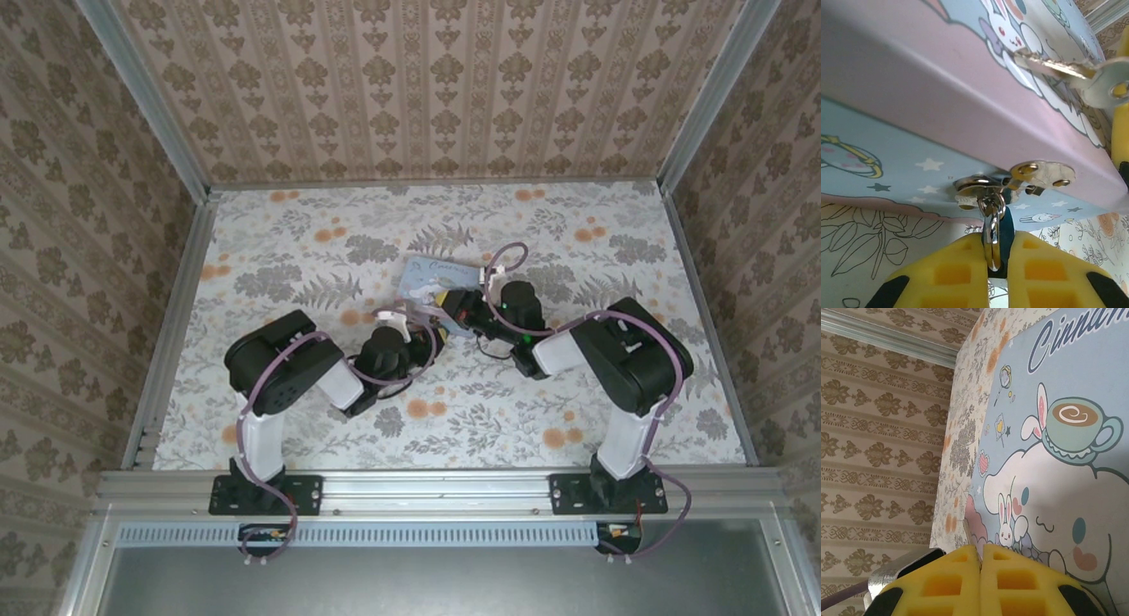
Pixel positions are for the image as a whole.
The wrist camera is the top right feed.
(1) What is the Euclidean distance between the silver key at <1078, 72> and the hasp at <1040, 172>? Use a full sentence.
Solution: The vector from the silver key at <1078, 72> to the hasp at <1040, 172> has a length of 2.5 cm.
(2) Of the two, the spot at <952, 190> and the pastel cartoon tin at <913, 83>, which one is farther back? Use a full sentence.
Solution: Comparing the pastel cartoon tin at <913, 83> and the spot at <952, 190>, the more distant object is the spot at <952, 190>.
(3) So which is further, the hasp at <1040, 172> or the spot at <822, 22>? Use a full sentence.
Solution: Of the hasp at <1040, 172> and the spot at <822, 22>, the more distant from the viewpoint is the hasp at <1040, 172>.
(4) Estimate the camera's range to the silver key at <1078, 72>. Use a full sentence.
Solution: The z-distance from the camera to the silver key at <1078, 72> is 5.5 cm.
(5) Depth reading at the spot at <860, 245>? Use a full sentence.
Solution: Measured from the camera, the spot at <860, 245> is 8.8 cm away.
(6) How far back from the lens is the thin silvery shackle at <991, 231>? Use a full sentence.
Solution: Along the camera's viewing axis, the thin silvery shackle at <991, 231> is 7.3 cm out.
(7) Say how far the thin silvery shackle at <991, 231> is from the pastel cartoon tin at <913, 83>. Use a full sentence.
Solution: The real-world distance between the thin silvery shackle at <991, 231> and the pastel cartoon tin at <913, 83> is approximately 5.0 cm.
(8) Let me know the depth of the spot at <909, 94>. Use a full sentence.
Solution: The distance from the camera to the spot at <909, 94> is 4.1 cm.
